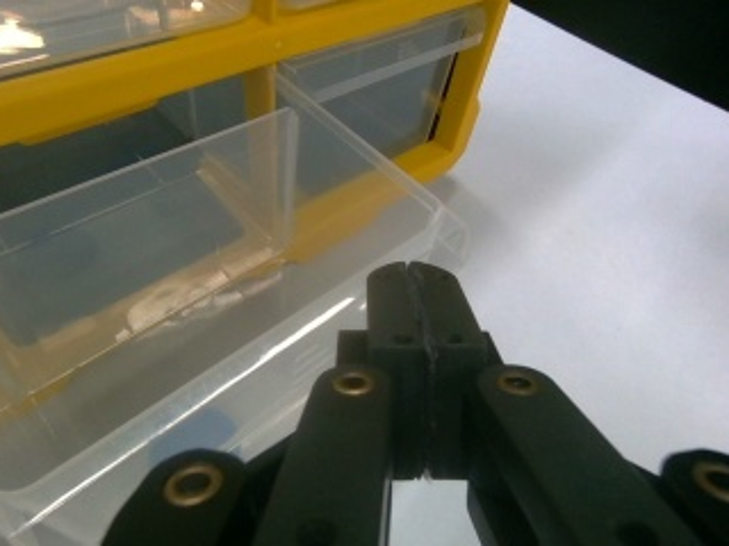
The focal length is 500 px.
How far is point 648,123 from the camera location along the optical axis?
15.33 inches

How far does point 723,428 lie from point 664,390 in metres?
0.029

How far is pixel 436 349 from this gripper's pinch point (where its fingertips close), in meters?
0.034

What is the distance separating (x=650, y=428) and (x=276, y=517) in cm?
22.4

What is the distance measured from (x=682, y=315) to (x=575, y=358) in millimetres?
78

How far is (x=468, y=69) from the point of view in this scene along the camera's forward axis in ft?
0.835

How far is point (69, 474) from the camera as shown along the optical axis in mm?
78

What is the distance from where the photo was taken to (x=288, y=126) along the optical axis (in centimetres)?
18.0

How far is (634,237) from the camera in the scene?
30.2cm

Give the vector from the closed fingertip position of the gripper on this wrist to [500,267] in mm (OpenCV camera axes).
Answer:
(65, -11, 157)

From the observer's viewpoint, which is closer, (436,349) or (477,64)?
(436,349)

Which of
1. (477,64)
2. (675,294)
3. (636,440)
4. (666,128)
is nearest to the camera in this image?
(636,440)

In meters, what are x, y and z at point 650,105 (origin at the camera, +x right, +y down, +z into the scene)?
(0.237, -0.139, 0.409)

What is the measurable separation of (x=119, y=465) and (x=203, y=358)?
13.0 cm

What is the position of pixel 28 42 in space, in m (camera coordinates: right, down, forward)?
(-0.084, -0.058, 0.122)

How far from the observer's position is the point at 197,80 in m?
0.149

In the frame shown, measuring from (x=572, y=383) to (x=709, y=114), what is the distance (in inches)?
12.67

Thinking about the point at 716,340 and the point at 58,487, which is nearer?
the point at 58,487

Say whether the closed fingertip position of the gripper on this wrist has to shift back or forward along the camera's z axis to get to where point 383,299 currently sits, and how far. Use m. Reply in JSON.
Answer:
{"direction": "back", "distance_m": 0.018}

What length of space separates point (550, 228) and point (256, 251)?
175 millimetres

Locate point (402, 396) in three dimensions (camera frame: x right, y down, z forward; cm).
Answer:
(0.6, 2.0, 8.1)

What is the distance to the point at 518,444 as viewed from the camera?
2.41 inches

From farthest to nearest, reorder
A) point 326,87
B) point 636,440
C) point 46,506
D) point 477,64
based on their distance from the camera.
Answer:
point 477,64 > point 636,440 > point 326,87 > point 46,506

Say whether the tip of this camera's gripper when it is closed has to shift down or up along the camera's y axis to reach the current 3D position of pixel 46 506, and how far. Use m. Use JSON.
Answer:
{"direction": "down", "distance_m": 0.029}

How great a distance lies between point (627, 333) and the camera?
0.835 ft

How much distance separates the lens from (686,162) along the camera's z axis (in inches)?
14.29

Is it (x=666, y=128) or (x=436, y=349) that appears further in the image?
(x=666, y=128)
